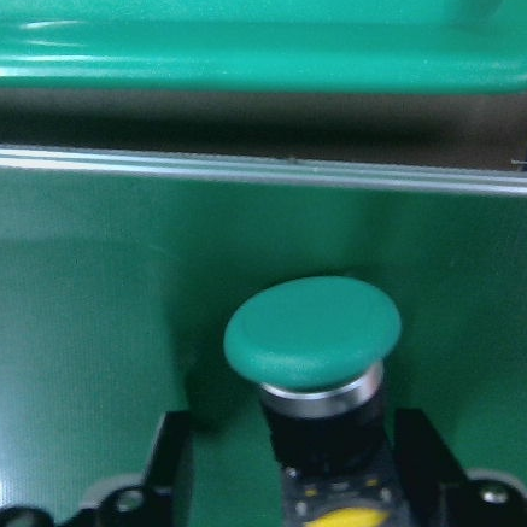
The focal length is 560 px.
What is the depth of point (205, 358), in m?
0.150
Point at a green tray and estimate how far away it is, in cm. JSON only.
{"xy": [299, 19], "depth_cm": 18.7}
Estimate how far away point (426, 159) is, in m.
0.204
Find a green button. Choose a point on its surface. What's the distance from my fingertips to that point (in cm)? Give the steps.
Where the fingertips would meet: at (290, 439), depth: about 16.0 cm
Green button: at (310, 333), depth: about 12.9 cm
Forward = object depth - fingertip depth = 12.9 - 16.0 = -3.1 cm
Right of the fingertips: about 0.2 cm
Down from the fingertips: about -3.6 cm
Straight-line distance = sqrt(forward^2 + right^2 + down^2) = sqrt((-3.1)^2 + 0.2^2 + (-3.6)^2) = 4.8 cm
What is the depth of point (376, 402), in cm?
13.1
